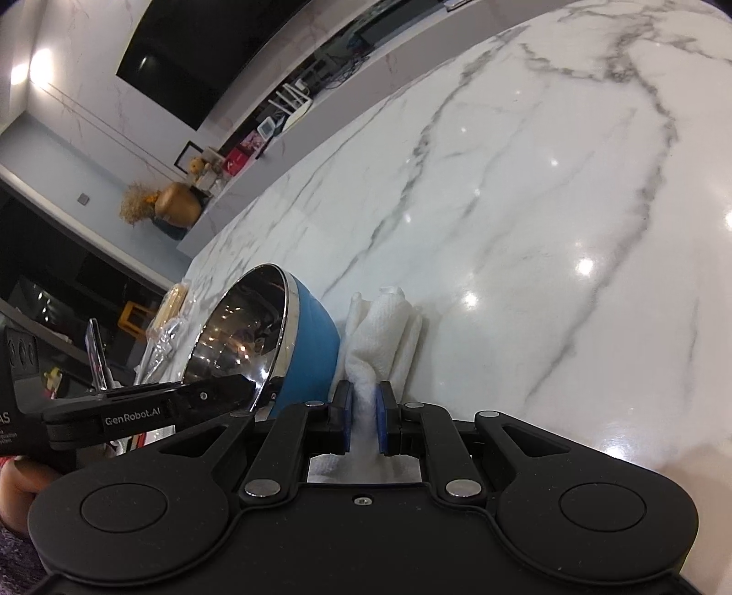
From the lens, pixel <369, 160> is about 33.4 cm away.
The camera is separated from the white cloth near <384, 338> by 14.3 cm.
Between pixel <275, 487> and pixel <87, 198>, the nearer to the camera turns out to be pixel <275, 487>.
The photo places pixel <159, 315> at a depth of 63.3 cm.
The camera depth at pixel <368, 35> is 116.6 cm.
